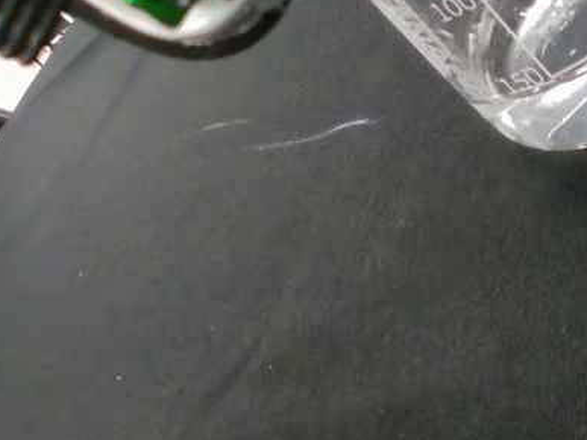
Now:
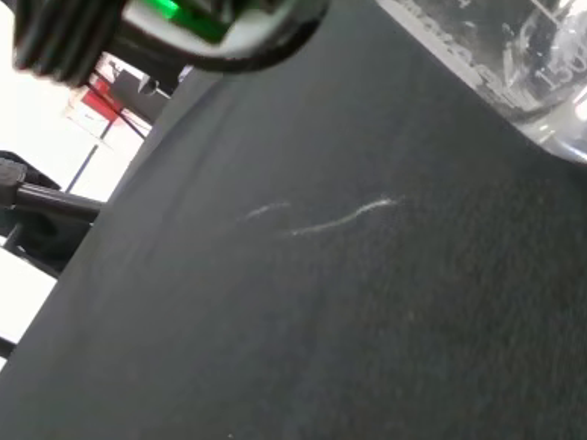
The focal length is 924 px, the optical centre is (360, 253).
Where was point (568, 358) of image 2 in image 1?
[563, 253]
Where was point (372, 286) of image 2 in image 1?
[356, 195]
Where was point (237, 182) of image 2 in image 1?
[181, 99]
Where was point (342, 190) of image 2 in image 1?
[310, 110]
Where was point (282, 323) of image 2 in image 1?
[258, 229]
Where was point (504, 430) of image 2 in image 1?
[505, 310]
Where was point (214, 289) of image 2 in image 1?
[169, 198]
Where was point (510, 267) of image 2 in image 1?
[501, 180]
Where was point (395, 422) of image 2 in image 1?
[394, 309]
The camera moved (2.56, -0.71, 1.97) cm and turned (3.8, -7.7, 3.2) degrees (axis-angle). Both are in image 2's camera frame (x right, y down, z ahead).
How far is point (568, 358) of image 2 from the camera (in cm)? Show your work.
In image 1: (563, 253)
Lens distortion: small
Without the rotation = (563, 253) rotated by (-3.8, 7.7, -3.2) degrees = (700, 300)
Disparity in x = 700 - 568 = 132 px
Pixels from centre = 700 - 360 = 340 px
Depth = (focal length × move right - pixels from centre × move ahead) / disparity = (924 × 2.56 - 340 × 1.97) / 132 = (2365.44 - 669.8) / 132 = 1695.64 / 132 = 12.8 cm
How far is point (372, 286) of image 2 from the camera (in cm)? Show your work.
In image 1: (356, 195)
Lens distortion: small
Without the rotation = (356, 195) rotated by (-3.8, 7.7, -3.2) degrees = (479, 253)
Disparity in x = 479 - 372 = 107 px
Pixels from centre = 479 - 360 = 119 px
Depth = (focal length × move right - pixels from centre × move ahead) / disparity = (924 × 2.56 - 119 × 1.97) / 107 = (2365.44 - 234.43) / 107 = 2131.01 / 107 = 19.9 cm
